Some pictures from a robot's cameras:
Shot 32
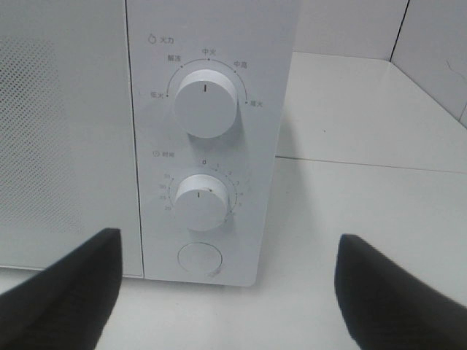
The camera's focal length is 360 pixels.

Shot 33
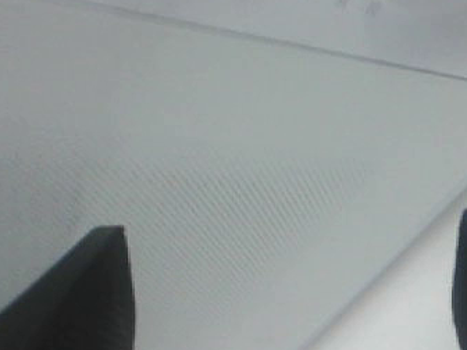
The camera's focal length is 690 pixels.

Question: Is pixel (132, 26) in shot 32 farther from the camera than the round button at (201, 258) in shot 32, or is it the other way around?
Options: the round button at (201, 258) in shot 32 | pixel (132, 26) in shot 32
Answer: the round button at (201, 258) in shot 32

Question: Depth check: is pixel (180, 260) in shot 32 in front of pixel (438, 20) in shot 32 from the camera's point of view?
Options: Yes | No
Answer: Yes

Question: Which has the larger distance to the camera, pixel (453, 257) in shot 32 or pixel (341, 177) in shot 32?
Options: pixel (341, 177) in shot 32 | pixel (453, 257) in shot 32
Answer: pixel (341, 177) in shot 32

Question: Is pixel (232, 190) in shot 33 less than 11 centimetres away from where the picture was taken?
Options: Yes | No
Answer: No

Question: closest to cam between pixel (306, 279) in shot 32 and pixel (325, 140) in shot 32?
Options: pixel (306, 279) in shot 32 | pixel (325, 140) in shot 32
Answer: pixel (306, 279) in shot 32

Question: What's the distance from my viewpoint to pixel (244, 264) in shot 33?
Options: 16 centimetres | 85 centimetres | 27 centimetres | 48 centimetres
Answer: 27 centimetres

